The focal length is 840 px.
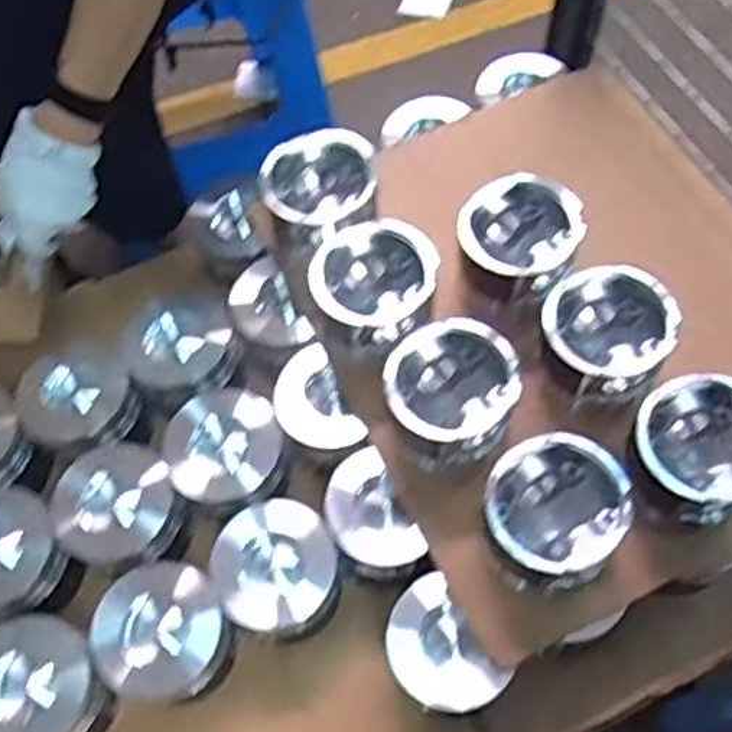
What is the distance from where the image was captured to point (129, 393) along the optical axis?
0.867 m

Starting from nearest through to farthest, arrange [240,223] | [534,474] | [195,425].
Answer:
[534,474], [195,425], [240,223]

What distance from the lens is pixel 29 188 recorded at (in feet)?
2.455

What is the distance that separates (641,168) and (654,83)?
0.100 meters

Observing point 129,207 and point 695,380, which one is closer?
point 695,380

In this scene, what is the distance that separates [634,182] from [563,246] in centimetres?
18.8

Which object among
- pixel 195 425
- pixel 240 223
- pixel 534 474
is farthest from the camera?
pixel 240 223

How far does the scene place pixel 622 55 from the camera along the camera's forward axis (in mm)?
963

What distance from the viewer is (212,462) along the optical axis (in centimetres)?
82.2

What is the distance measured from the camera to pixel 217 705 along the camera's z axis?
0.785 m

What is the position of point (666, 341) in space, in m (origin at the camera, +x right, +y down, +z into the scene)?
(0.258, -0.021, 0.722)

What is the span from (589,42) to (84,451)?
2.452 ft

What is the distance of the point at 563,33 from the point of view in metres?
1.055

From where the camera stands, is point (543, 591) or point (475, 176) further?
point (475, 176)

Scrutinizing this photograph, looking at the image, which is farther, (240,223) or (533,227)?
(240,223)

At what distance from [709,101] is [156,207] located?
2.112 ft

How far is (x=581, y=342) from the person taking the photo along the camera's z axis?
807 mm

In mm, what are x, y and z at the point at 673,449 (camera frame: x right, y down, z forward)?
(270, 74, 737)

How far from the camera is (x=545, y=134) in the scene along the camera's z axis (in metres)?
0.946

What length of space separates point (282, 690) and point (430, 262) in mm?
427

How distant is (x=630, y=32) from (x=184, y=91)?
82.5 centimetres

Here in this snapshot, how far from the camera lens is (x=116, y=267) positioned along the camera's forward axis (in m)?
1.175

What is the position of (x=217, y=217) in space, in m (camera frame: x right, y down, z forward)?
(-0.164, -0.164, 0.929)
